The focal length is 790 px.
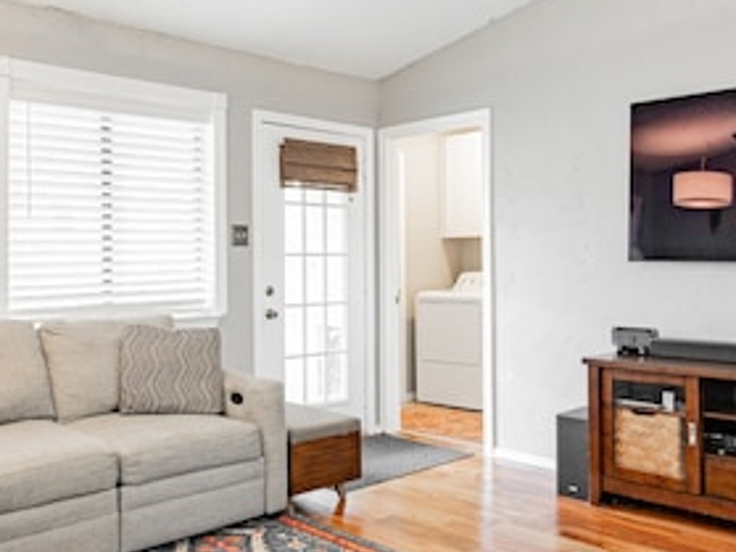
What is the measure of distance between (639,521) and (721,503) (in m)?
0.34

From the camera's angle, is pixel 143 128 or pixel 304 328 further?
pixel 304 328

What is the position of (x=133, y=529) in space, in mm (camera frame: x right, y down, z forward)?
(-907, 967, 2978)

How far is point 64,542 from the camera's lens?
2.76m

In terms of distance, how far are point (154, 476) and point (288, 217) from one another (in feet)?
7.20

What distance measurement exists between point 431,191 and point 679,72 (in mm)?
2838

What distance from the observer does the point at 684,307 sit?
4072 mm

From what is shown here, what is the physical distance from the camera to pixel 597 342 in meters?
4.37

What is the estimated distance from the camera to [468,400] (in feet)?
20.0

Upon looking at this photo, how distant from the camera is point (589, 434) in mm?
3943

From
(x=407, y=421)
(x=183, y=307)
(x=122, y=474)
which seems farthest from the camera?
(x=407, y=421)

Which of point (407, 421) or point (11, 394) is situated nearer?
point (11, 394)

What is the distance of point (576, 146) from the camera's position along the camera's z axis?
4.40m

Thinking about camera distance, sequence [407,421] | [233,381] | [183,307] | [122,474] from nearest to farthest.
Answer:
1. [122,474]
2. [233,381]
3. [183,307]
4. [407,421]

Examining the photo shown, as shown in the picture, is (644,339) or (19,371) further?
(644,339)

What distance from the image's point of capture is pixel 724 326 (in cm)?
396

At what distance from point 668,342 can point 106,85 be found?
303 cm

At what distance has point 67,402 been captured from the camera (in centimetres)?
334

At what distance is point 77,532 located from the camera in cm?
280

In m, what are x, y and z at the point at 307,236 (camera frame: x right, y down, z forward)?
(-0.40, -0.25, 4.99)

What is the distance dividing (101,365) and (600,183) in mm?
2702

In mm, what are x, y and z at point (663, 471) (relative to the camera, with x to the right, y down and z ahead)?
(1299, 869, 3739)

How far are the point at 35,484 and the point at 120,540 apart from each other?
0.44 meters
